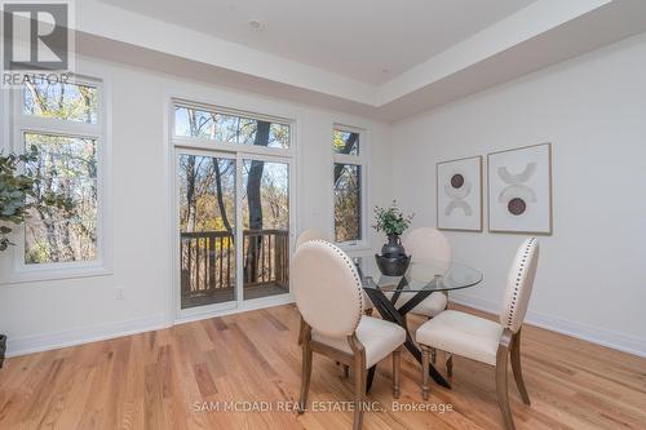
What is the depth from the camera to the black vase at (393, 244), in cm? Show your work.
Opposite edges: (380, 254), (406, 254)
True span across the line of sight ≈ 21.4 cm
Span in the image = 406 − 380 = 26 px
Focal length ≈ 300 px
Depth = focal length × true span / span in the image = 300 × 21.4 / 26 = 246.9 cm
